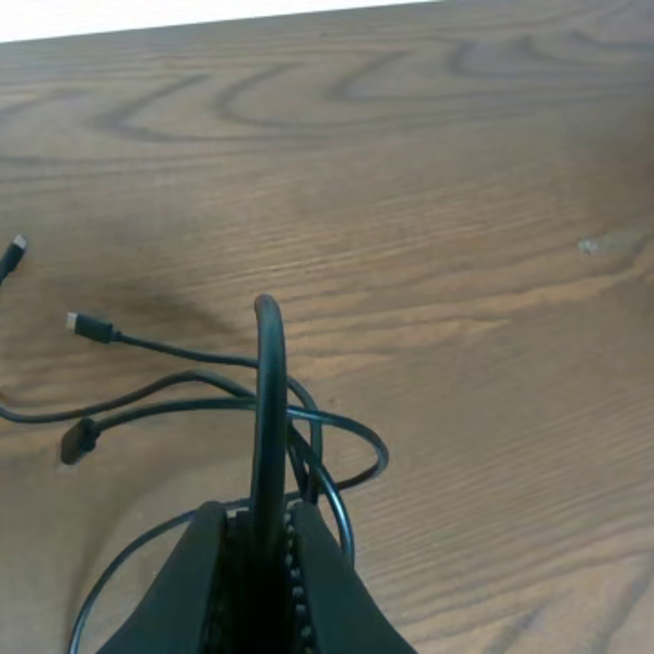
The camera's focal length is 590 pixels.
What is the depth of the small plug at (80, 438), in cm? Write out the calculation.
Actual size ≈ 2.8 cm
Opposite edges: (58, 457), (96, 427)
Size in pixels = √((96 - 58)² + (457 - 427)²) = 48 px
Distance = focal length × actual size / size in pixels = 590 × 2.8 / 48 = 34.4 cm
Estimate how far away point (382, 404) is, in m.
0.40
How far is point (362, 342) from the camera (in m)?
0.42
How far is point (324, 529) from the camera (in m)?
0.08
